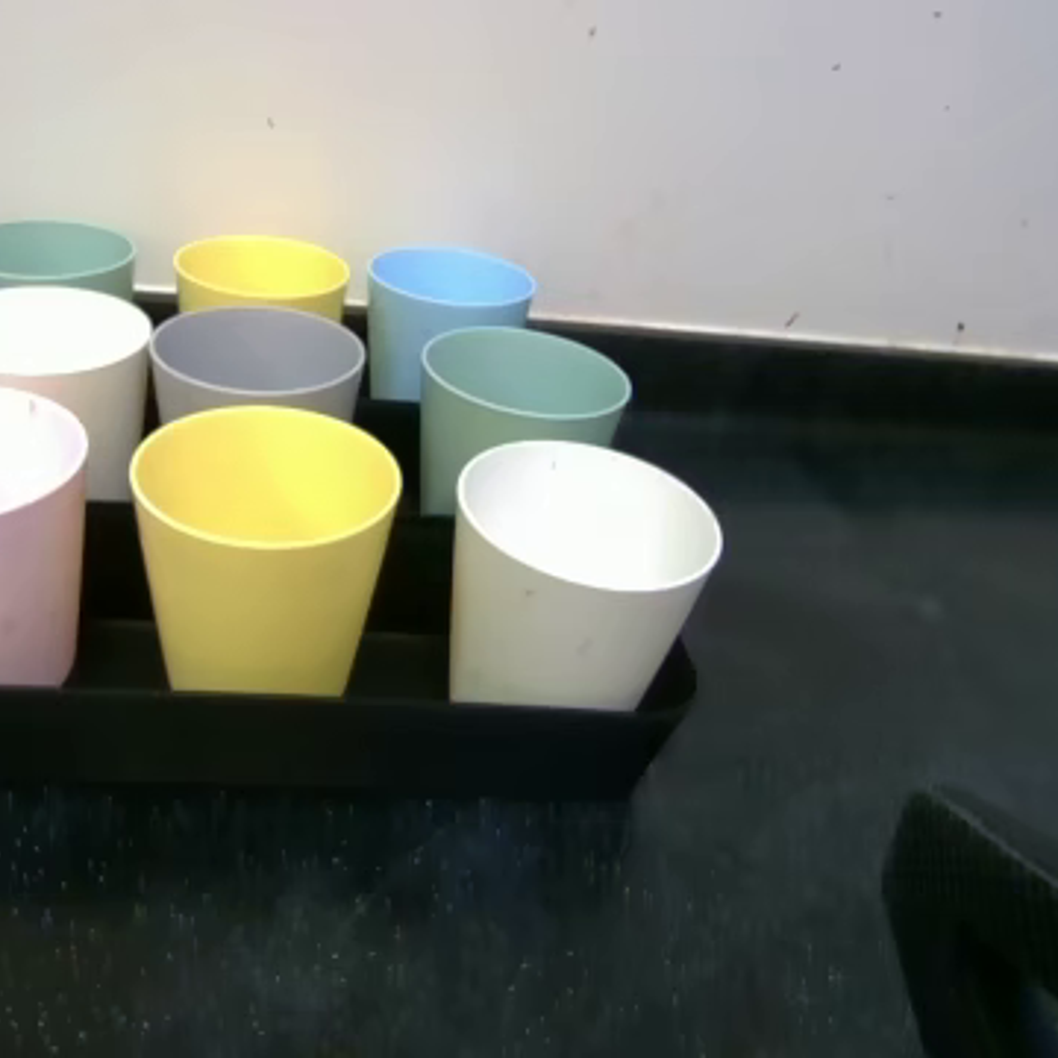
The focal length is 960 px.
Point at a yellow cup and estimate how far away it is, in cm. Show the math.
Position in the image: (268, 483)
Endpoints: (257, 689), (268, 407)
Span in the image = √((268 − 257)² + (689 − 407)²) = 282 px
Physical span ≈ 8.8 cm
Depth = focal length × physical span / span in the image = 960 × 8.8 / 282 = 30.0 cm
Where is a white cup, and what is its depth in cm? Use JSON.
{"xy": [589, 533], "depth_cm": 31.5}
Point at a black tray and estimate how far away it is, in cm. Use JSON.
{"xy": [386, 739], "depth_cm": 27.6}
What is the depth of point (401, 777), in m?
0.288
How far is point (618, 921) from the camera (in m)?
0.261
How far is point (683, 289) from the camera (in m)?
0.499
